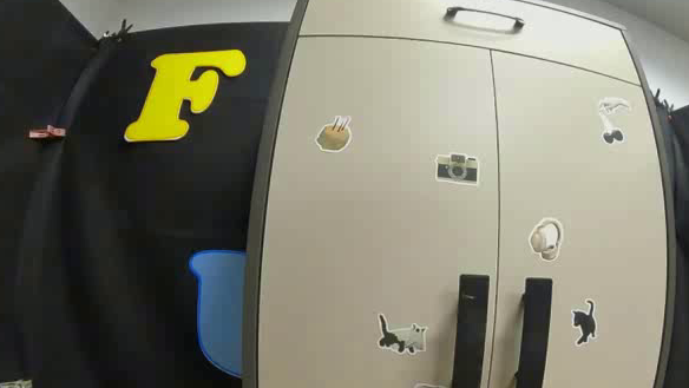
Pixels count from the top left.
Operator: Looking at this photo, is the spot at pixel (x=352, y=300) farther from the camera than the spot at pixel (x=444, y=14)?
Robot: no
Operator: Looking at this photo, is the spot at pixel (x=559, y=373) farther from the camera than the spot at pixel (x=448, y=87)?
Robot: no
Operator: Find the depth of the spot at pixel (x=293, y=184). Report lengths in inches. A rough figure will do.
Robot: Somewhere near 16 inches.
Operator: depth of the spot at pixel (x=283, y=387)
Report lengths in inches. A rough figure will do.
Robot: Looks like 14 inches.
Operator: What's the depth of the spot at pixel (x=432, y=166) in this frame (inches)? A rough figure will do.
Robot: Roughly 16 inches.
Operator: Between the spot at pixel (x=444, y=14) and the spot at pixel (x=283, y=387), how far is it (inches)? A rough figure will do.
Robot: They're about 23 inches apart.
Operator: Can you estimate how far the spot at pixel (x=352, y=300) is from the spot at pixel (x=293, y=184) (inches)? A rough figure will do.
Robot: Looks like 6 inches.
